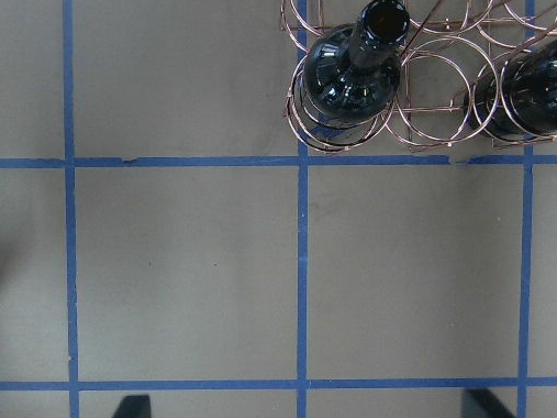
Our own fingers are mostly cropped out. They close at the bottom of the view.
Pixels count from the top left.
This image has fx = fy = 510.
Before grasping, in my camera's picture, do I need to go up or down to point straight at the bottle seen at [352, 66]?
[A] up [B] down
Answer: A
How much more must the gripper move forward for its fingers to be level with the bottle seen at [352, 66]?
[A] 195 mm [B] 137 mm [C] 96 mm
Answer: A
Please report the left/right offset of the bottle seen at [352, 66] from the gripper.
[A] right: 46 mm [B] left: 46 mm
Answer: A
